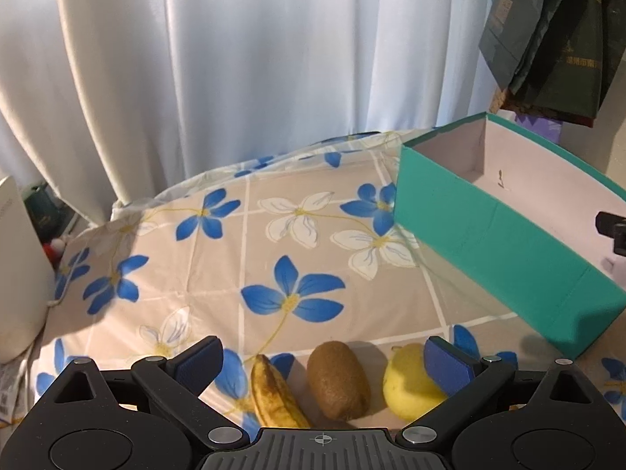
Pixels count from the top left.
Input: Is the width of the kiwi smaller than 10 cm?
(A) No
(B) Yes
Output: B
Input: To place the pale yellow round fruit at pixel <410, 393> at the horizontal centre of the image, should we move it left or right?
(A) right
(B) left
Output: B
